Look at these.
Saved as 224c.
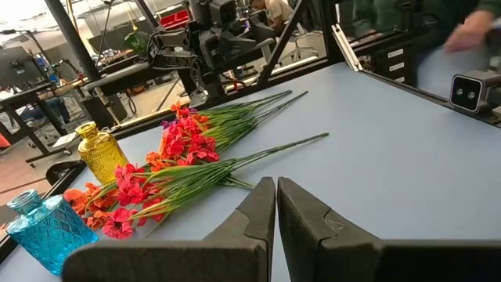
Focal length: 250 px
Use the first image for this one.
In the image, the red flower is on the left.
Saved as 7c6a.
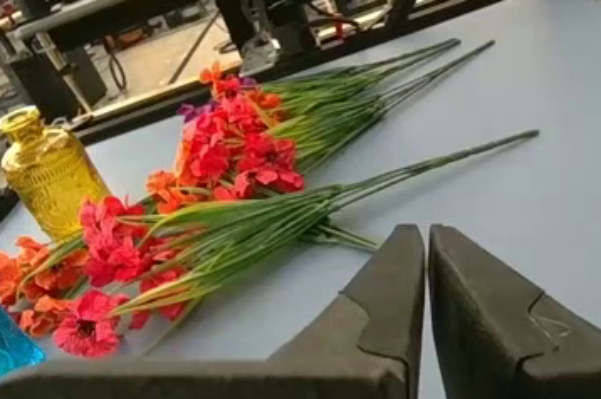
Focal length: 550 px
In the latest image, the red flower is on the left.
